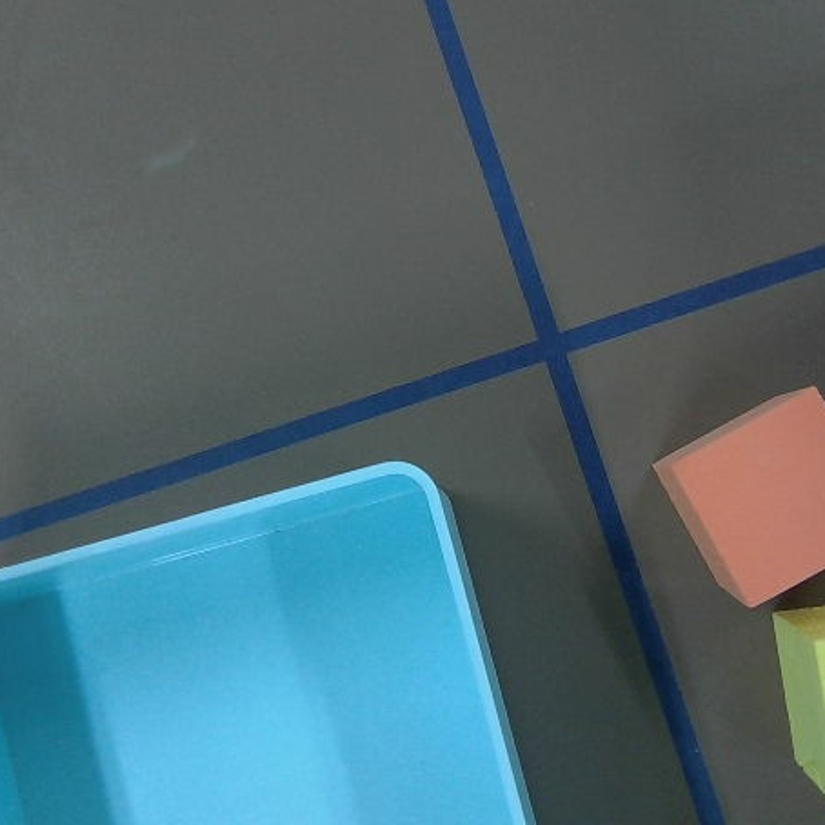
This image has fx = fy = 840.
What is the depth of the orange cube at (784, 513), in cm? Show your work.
Actual size: about 6.4 cm
Endpoints: (732, 420), (816, 571)
Size in the image = sqrt((816 - 732)^2 + (571 - 420)^2) = 173 px
Distance from the camera = focal length * actual size / size in the image = 840 * 6.4 / 173 = 31.1 cm
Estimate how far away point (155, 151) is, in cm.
40.0
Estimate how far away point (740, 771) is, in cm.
37.0
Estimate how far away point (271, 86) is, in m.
0.399
